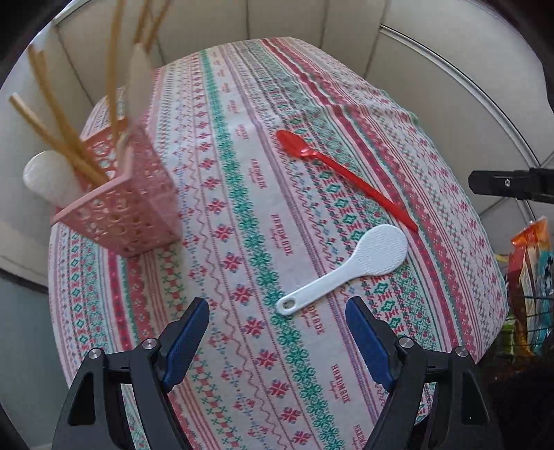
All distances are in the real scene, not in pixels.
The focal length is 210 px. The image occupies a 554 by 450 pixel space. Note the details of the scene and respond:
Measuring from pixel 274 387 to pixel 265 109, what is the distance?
1.061ft

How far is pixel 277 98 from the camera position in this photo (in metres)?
0.27

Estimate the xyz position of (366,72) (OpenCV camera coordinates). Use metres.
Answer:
(0.381, -0.737, 0.639)

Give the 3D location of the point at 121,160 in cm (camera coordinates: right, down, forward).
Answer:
(-9.6, -5.0, 9.7)

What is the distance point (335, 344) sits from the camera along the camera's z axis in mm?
158

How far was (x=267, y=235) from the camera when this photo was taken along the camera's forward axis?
0.19 meters

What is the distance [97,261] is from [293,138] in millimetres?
257

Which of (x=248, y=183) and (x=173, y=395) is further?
(x=248, y=183)

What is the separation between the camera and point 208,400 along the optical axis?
0.14 m

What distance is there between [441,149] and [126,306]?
0.89 metres

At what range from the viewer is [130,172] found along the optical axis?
9.0 centimetres

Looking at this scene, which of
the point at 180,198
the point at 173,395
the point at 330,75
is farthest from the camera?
the point at 330,75

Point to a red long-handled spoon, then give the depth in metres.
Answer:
[343, 173], 0.206 metres

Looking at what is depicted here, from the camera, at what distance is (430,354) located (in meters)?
0.06

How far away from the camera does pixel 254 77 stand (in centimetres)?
29.1

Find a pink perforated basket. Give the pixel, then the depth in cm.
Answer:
(135, 215), 12.1 cm

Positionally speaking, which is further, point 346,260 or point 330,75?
point 330,75

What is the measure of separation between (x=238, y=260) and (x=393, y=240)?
145 mm

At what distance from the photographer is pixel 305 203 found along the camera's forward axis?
0.656 feet
